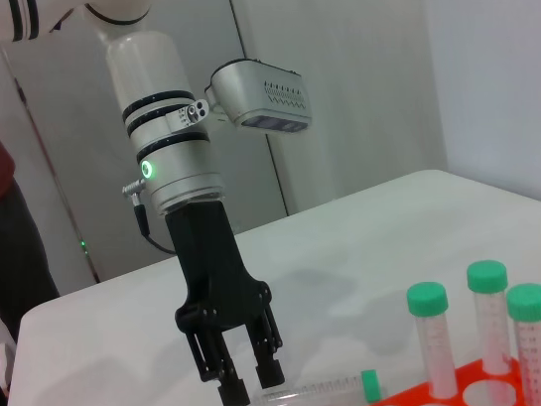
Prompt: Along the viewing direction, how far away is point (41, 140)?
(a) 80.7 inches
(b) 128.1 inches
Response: a

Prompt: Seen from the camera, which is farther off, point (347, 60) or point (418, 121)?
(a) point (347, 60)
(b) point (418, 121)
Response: a

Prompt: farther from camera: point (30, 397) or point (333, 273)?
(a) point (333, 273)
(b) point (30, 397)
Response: a

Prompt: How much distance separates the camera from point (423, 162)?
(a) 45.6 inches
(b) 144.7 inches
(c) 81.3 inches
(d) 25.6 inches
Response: a

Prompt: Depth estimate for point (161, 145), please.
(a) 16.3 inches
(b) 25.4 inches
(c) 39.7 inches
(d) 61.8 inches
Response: a

